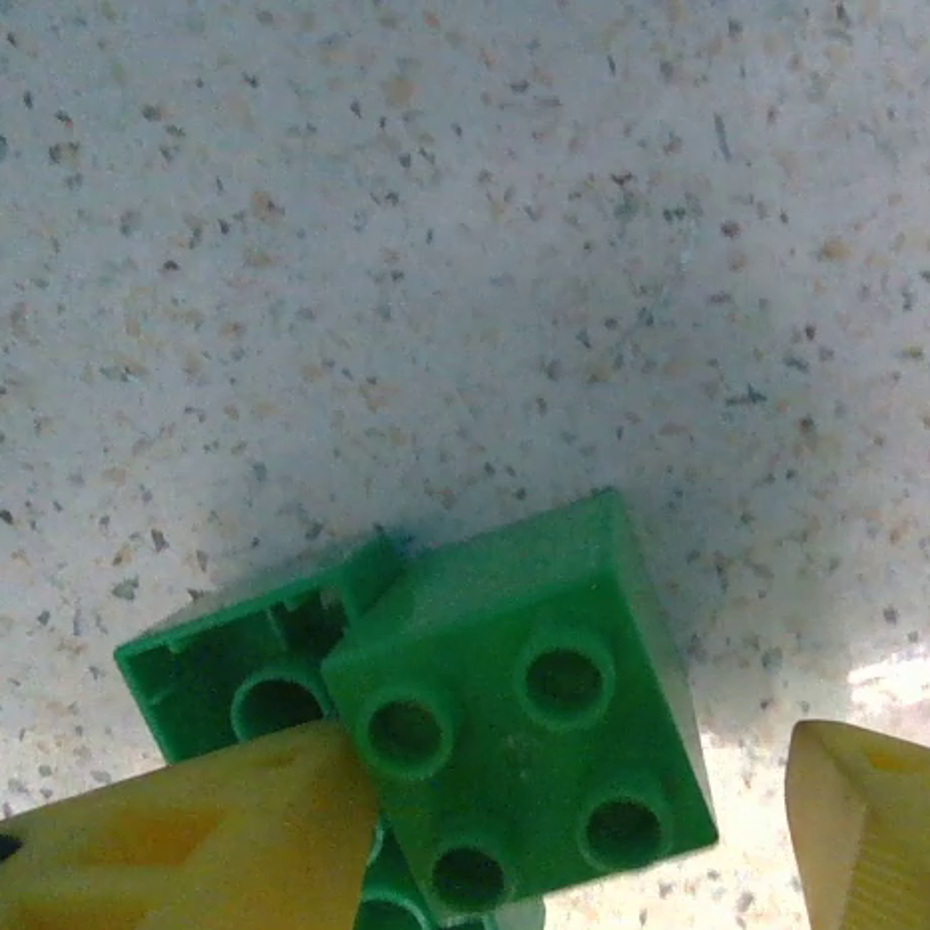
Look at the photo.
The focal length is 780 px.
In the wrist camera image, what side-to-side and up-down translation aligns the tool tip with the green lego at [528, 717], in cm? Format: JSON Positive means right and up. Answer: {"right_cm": -0.5, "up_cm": 1.6}
